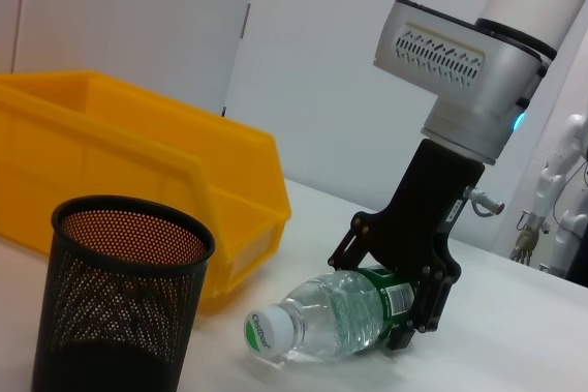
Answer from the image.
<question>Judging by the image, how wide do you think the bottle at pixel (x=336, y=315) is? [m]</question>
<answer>0.061 m</answer>
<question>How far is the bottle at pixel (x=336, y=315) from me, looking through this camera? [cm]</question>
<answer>43.5 cm</answer>
